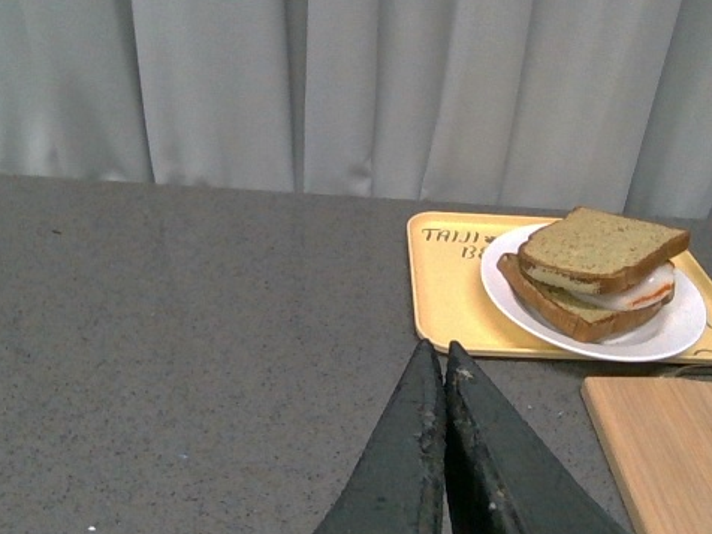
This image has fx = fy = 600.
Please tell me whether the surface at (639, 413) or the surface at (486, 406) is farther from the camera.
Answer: surface at (639, 413)
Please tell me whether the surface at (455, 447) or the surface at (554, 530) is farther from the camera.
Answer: surface at (455, 447)
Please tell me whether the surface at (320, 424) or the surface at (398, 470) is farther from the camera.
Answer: surface at (320, 424)
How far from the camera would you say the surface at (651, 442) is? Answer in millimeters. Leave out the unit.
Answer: 419
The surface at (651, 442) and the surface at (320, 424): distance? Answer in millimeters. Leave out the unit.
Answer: 237
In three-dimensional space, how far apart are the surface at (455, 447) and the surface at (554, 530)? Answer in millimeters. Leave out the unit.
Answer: 22
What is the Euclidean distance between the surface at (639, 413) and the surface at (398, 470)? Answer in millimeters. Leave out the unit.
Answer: 436
